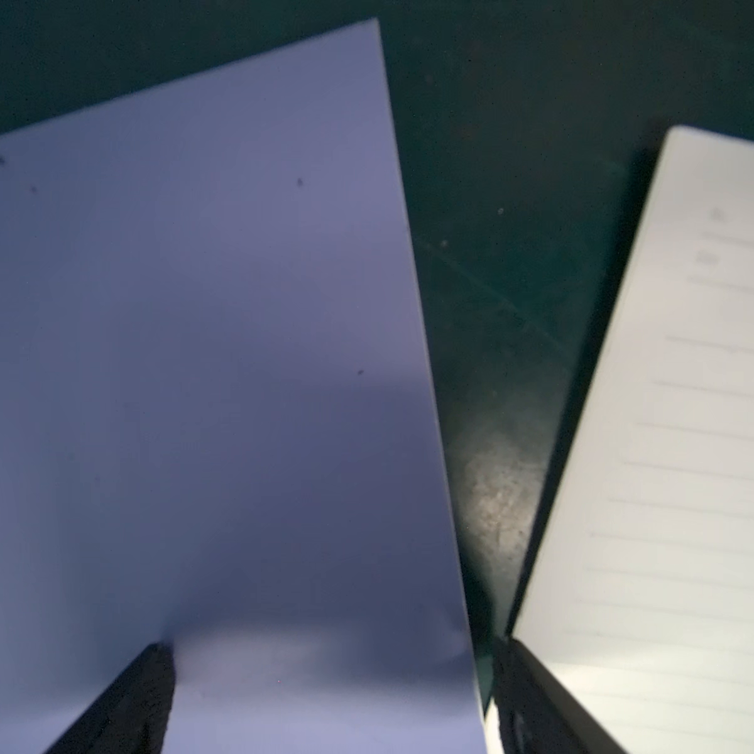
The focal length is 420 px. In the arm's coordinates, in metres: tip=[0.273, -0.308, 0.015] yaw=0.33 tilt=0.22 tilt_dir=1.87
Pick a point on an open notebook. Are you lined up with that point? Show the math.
Open notebook: pixel (751, 457)
Spot straight below the gripper: (335, 634)
Offset right in the image ≈ 0.084 m
Offset up in the image ≈ 0.041 m
Image right, in the arm's axes = (cos(yaw), sin(yaw)) = (cos(0.33), sin(0.33)) = (0.946, 0.324)
Image up, in the arm's axes = (-sin(yaw), cos(yaw)) = (-0.324, 0.946)
Move = offset right × image right + offset up × image up = 0.084 × (0.946, 0.324) + 0.041 × (-0.324, 0.946) = (0.066, 0.066) m
Goal = tip + move = (0.273, -0.308) + (0.066, 0.066) = (0.339, -0.242) m
Length of the move = √(0.066² + 0.066²) = 0.093 m
Lined up (within 0.02 m)? 0.093 ≥ 0.02, so no
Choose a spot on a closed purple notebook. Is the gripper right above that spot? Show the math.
Closed purple notebook: pixel (129, 360)
Spot straight below the gripper: (335, 634)
Offset right in the image ≈ -0.040 m
Offset up in the image ≈ 0.059 m
Image right, in the arm's axes = (cos(yaw), sin(yaw)) = (cos(0.33), sin(0.33)) = (0.946, 0.324)
Image up, in the arm's axes = (-sin(yaw), cos(yaw)) = (-0.324, 0.946)
Move = offset right × image right + offset up × image up = -0.040 × (0.946, 0.324) + 0.059 × (-0.324, 0.946) = (-0.057, 0.043) m
Goal = tip + move = (0.273, -0.308) + (-0.057, 0.043) = (0.216, -0.265) m
Length of the move = √((-0.057)² + 0.043²) = 0.071 m
Lined up (within 0.02 m)? 0.071 ≥ 0.02, so no
